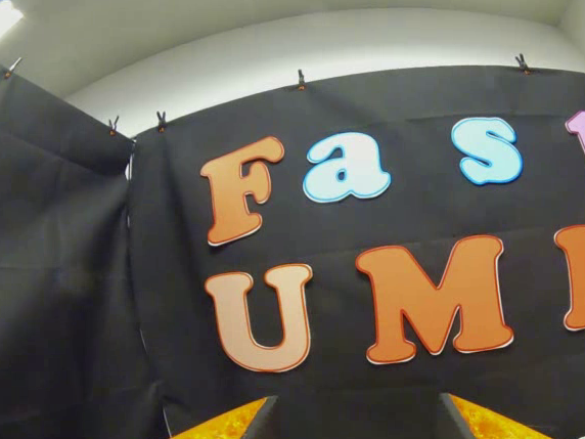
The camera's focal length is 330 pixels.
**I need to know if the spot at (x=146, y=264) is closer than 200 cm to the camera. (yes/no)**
Yes.

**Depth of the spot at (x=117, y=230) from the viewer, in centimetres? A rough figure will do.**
107 cm.

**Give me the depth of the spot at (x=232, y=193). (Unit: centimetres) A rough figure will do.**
102 cm.

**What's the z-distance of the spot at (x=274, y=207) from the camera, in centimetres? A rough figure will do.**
94 cm.

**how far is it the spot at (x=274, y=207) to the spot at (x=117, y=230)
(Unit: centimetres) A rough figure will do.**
60 cm.

